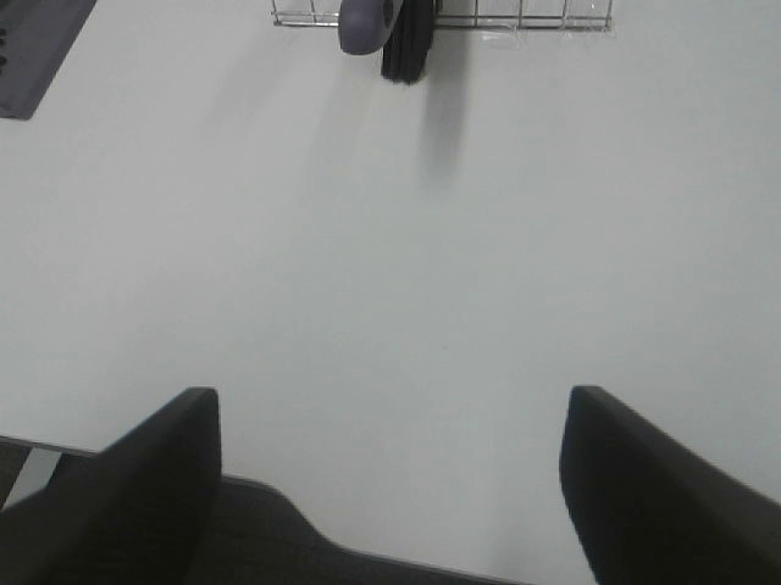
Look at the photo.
Pointing the fingers straight at the brush handle near 367,21 calls for a shift of 0.3 inches to the left and 3.2 inches up.
Projected onto the approach axis, the distance from the fingertips to the brush handle near 367,21 comes to 10.3 inches.
